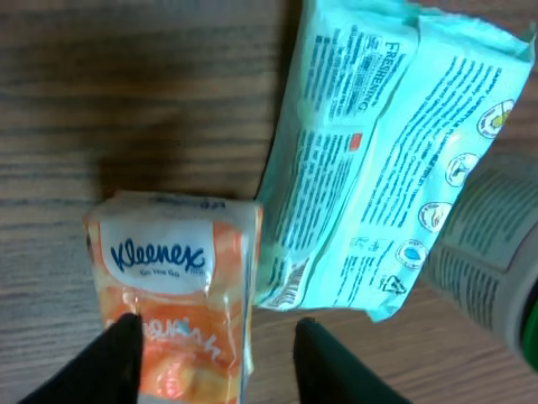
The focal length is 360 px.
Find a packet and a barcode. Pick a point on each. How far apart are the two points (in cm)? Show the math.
Packet: at (410, 73), depth ≈ 10.2 cm
Barcode: at (286, 297), depth ≈ 13.4 cm
Difference across the image ≈ 7.8 cm
Depth difference = 13.4 − 10.2 = 3.2 cm
Distance = √(difference across the image² + depth difference²) = √(7.8² + 3.2²) = 8.4 cm
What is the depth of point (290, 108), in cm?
11.8
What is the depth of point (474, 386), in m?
0.233
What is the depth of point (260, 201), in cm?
14.0
